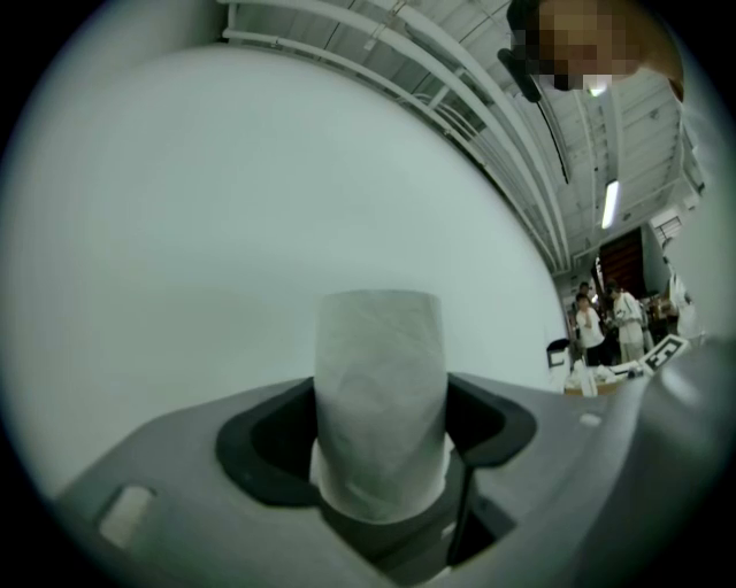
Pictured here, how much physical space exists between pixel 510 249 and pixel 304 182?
981 mm

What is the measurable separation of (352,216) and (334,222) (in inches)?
1.45

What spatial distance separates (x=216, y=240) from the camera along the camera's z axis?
14.1cm

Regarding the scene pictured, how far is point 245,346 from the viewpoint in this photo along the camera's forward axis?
13.3cm

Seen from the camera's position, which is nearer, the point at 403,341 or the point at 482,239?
the point at 403,341

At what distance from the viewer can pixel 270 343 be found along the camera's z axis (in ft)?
0.48

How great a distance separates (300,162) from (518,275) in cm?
97.0

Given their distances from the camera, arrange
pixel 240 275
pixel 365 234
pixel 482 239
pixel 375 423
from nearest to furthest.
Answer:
pixel 375 423 < pixel 240 275 < pixel 365 234 < pixel 482 239

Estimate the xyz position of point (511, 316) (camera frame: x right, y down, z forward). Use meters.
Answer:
(0.468, 0.083, 0.496)

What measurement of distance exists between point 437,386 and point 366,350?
46mm

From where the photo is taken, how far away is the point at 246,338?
136 millimetres

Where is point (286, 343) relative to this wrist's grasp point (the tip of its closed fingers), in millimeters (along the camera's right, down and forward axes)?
(-92, -3, 44)

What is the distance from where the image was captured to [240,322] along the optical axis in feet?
0.45

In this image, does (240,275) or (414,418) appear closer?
(414,418)

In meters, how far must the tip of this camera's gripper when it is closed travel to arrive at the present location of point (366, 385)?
0.04

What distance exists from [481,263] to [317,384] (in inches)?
21.39

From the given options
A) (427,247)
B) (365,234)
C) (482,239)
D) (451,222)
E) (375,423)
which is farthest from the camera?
(482,239)

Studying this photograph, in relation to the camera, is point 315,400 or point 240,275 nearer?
point 315,400

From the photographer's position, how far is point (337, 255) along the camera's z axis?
21.6cm

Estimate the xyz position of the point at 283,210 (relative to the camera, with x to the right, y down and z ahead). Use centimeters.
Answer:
(-11.3, -10.3, 19.3)

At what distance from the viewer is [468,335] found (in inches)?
12.79

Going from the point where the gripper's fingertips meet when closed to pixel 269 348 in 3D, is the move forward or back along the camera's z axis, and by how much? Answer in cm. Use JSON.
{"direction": "forward", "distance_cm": 3.4}

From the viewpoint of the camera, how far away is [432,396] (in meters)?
0.08

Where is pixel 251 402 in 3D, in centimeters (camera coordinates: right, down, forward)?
(-5.6, 5.1, 6.2)

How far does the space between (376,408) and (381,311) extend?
0.05m

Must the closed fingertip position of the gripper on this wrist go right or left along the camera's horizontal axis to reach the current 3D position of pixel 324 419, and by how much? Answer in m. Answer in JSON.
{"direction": "left", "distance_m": 0.036}

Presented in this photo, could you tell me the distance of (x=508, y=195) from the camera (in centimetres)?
127.3
